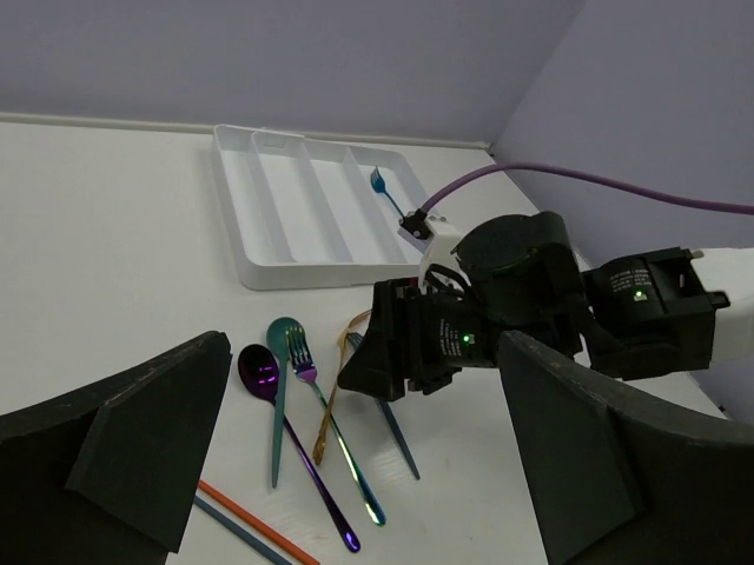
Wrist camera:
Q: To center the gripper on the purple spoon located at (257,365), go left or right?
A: left
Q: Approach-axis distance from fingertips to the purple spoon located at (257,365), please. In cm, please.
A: 14 centimeters
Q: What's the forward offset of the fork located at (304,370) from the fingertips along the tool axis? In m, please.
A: 0.15 meters
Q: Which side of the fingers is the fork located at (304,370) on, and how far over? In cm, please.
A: left by 7 centimeters
